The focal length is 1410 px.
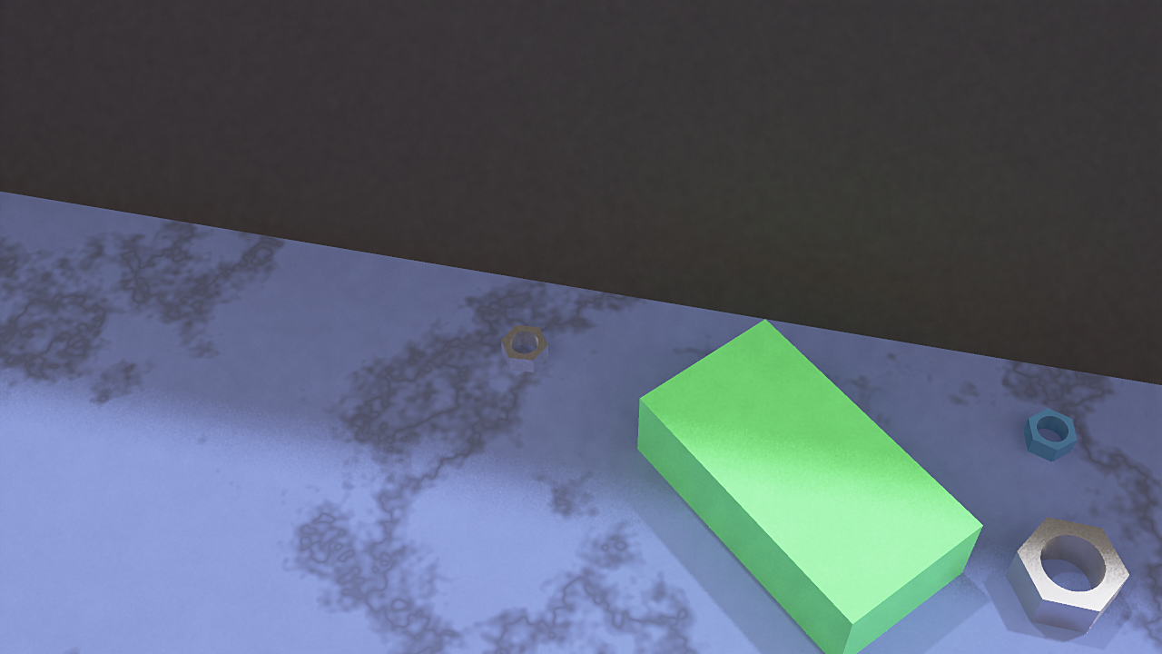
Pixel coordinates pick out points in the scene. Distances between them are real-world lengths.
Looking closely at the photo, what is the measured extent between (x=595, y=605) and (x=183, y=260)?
13.8 centimetres

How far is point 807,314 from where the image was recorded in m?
0.332

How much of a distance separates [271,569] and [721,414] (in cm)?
10.0

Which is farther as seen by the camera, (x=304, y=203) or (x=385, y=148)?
(x=304, y=203)

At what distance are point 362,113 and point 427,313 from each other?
53 millimetres

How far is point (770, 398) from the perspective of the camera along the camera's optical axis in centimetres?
29.9

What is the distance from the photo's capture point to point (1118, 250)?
0.294 metres

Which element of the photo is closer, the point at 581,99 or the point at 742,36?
the point at 742,36

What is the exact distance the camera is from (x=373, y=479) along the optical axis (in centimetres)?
31.0

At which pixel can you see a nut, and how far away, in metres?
[1055,425], 0.315 metres

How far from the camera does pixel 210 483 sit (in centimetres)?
31.0

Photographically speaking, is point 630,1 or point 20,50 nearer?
point 630,1

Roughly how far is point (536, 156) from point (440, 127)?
2.2 cm

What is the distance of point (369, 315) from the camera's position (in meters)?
0.338

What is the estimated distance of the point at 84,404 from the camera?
1.059 ft

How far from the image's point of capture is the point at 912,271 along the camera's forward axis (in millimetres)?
312

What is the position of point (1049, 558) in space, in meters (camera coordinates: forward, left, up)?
(0.297, -0.099, -0.049)

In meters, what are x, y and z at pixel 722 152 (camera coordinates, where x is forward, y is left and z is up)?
(0.297, -0.030, 0.037)
